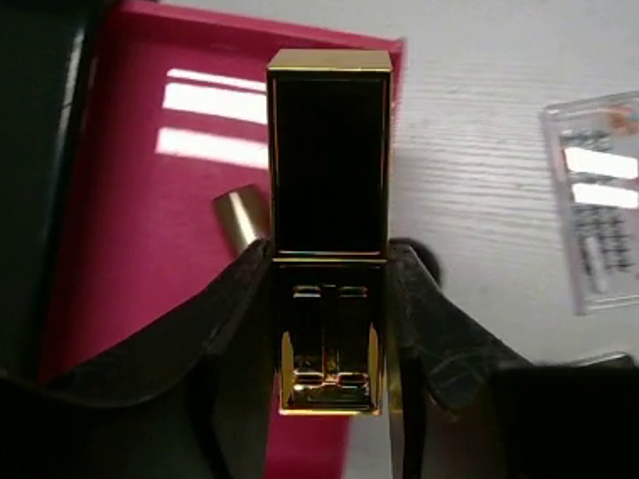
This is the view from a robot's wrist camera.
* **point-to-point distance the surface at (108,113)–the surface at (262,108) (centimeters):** 6
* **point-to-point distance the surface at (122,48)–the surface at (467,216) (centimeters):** 21
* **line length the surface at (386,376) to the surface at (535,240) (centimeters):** 25
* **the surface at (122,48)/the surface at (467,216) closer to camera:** surface at (122,48)
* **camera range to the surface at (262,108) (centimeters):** 26
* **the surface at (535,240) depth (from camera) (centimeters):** 37
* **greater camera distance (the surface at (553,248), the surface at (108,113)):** surface at (553,248)
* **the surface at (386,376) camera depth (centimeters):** 14
